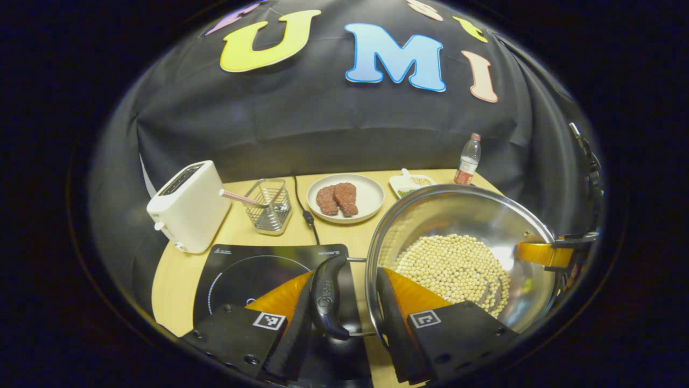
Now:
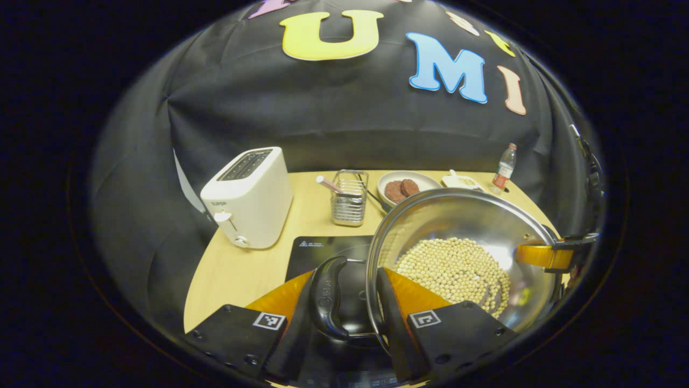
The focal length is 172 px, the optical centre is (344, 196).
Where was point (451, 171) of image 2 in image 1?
[403, 170]
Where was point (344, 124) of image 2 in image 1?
[278, 130]
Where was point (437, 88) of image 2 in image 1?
[380, 79]
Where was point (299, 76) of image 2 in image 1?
[235, 87]
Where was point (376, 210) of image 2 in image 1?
[300, 218]
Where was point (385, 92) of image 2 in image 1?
[317, 92]
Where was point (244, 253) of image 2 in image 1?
[186, 257]
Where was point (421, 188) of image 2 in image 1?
[360, 192]
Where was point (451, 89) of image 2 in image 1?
[397, 79]
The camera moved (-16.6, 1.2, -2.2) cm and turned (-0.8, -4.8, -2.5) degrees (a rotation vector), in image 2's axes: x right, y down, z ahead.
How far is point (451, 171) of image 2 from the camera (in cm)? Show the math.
Same point in image 1: (403, 170)
Lens distortion: too large to triangulate
Depth by eye: about 61.7 cm
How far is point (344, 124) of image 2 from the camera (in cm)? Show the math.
Same point in image 1: (278, 130)
Lens distortion: too large to triangulate
Depth by eye: about 53.7 cm
